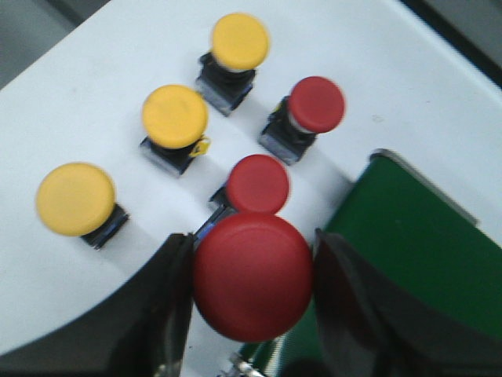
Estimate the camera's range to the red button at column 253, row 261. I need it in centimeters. Maybe 11.1 centimeters.
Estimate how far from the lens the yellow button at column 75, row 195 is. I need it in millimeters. The camera is 200 millimeters from the yellow button at column 75, row 195.
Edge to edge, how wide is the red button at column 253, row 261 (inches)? Probably around 1.4 inches.
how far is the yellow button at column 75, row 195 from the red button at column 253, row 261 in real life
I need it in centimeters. Close to 12.8 centimeters.
